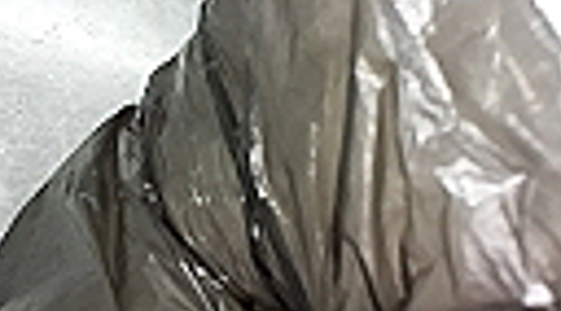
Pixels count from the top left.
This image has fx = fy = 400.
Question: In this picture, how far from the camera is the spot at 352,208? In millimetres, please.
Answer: 117 mm

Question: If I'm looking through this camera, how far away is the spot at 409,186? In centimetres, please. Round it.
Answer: 12 cm

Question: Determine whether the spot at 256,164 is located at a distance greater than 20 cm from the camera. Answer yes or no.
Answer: no

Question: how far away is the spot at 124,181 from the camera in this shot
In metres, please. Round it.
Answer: 0.15 m

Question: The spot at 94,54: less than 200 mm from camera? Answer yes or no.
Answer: no

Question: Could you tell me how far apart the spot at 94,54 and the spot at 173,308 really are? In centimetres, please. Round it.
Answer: 40 cm

